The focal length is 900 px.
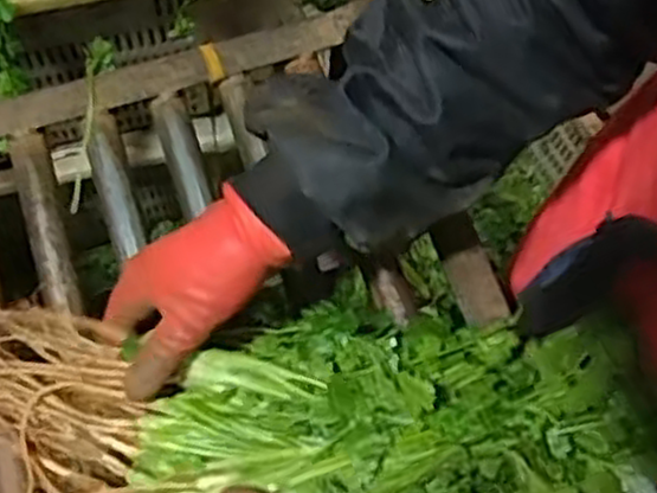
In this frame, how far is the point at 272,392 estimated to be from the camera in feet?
1.53

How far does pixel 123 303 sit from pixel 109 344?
27 mm

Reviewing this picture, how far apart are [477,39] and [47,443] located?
31.2 centimetres

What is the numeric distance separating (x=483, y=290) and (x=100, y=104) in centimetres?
27.2

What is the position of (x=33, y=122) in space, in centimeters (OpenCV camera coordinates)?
(-19.3, -8.1, 57.6)

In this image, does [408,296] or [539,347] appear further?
[408,296]

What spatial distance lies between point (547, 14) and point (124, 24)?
1.762ft

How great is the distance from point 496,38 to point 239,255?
6.16 inches

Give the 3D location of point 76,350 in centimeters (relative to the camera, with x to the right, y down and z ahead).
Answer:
(-13.6, 5.5, 48.2)

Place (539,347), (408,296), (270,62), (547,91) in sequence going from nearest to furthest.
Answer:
(547,91) < (539,347) < (408,296) < (270,62)

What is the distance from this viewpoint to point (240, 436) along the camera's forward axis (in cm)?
47.0

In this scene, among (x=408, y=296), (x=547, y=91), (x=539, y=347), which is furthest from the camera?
(x=408, y=296)

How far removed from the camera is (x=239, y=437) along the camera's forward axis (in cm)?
46.9

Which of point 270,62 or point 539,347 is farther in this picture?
point 270,62

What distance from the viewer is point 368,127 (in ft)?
1.35

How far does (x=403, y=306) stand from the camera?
0.54 m

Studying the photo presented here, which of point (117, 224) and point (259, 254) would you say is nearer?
point (259, 254)

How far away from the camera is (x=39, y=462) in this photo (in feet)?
1.60

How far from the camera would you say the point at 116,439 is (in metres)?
0.48

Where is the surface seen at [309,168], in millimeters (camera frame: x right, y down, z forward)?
(-9, -37, 415)

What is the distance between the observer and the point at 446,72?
0.41 meters

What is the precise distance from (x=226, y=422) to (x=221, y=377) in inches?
0.91

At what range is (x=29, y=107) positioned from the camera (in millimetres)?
572
